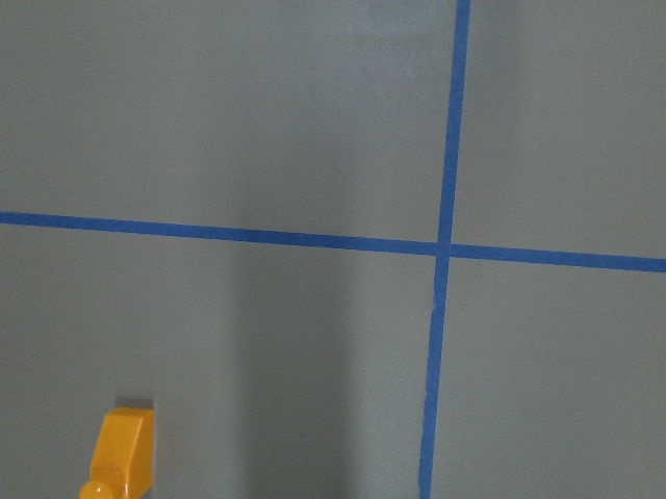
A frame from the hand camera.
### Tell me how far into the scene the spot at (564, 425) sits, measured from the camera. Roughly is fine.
14 inches

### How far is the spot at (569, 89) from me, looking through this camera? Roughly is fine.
14 inches

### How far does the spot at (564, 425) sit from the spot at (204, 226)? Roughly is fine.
12 inches

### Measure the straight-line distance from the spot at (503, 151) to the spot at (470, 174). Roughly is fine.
1 inch

